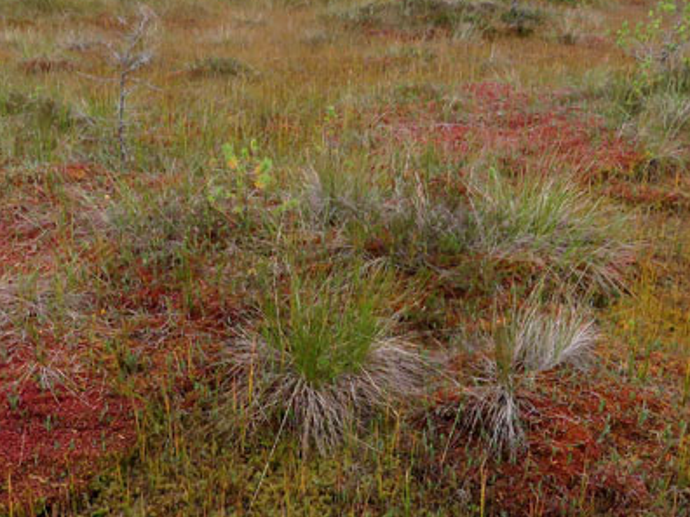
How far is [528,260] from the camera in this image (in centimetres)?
458

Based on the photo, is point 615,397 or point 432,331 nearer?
point 615,397

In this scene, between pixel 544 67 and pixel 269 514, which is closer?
pixel 269 514

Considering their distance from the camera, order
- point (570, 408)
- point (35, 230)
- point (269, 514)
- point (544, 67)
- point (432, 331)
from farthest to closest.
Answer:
point (544, 67) → point (35, 230) → point (432, 331) → point (570, 408) → point (269, 514)

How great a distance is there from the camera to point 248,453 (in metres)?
3.04

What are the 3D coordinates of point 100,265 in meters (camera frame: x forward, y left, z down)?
(4.35, 1.46, 0.06)

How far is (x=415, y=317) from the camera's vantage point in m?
4.07

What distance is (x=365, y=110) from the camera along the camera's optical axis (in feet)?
26.8

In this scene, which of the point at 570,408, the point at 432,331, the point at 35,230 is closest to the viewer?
the point at 570,408

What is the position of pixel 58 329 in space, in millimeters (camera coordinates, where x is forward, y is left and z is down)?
(3745, 1491, 389)

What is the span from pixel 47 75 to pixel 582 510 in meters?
9.07

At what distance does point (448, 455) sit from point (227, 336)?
136 cm

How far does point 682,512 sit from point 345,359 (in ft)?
5.10

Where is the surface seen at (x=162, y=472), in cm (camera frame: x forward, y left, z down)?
(288, 75, 89)

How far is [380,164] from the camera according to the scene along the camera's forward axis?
5.84m

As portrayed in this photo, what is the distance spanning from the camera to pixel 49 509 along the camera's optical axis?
2688 mm

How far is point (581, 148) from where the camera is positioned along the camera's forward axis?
7.10 m

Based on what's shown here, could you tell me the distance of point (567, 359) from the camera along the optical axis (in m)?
3.54

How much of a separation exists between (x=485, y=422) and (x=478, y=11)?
13.7 m

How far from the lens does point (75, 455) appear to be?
2.95 m

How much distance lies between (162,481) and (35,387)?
923 millimetres

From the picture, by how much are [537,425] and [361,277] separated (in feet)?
4.60

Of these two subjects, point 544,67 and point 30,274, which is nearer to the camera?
point 30,274
